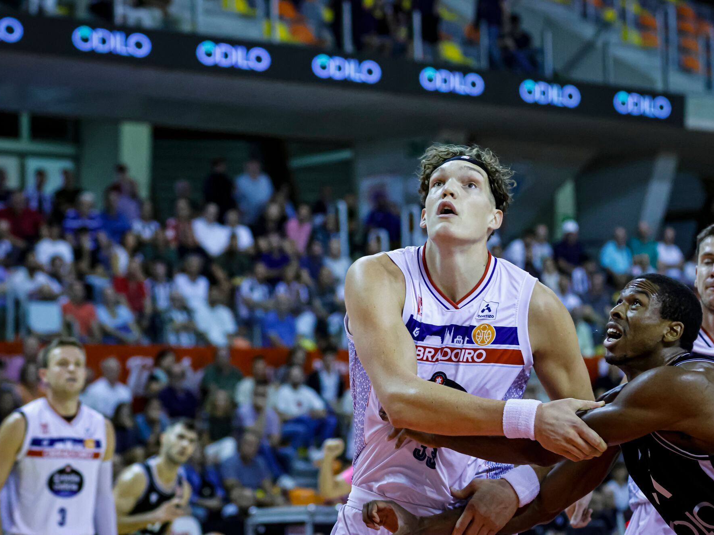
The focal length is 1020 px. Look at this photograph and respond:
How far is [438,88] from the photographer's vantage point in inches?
682

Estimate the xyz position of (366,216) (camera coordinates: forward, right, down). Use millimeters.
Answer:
(17517, 159, -887)

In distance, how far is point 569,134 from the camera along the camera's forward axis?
68.4ft

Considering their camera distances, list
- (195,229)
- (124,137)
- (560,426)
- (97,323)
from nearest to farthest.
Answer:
(560,426), (97,323), (195,229), (124,137)

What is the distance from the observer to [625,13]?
20.7 meters

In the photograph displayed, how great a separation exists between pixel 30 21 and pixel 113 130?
569cm

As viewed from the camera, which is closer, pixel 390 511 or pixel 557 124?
pixel 390 511

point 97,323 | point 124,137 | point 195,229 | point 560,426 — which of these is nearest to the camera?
point 560,426

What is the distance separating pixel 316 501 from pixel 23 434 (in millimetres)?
4661

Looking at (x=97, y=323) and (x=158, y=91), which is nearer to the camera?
(x=97, y=323)

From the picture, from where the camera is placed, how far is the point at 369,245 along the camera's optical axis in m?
16.2

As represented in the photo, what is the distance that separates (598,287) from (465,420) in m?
13.5

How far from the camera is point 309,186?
76.4ft

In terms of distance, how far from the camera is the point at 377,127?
19.7m

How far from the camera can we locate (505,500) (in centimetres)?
434

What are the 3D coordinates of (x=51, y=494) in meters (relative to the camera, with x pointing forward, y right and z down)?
(7.30, -2.20, 1.64)

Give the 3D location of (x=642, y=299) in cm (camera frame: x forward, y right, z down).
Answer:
(426, 119, 13)

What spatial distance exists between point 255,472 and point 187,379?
1650mm

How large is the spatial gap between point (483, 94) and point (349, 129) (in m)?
3.08

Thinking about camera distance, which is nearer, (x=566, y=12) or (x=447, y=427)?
(x=447, y=427)

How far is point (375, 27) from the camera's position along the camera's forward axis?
16.9 metres

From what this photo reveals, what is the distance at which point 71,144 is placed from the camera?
813 inches

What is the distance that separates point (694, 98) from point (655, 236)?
3450 millimetres
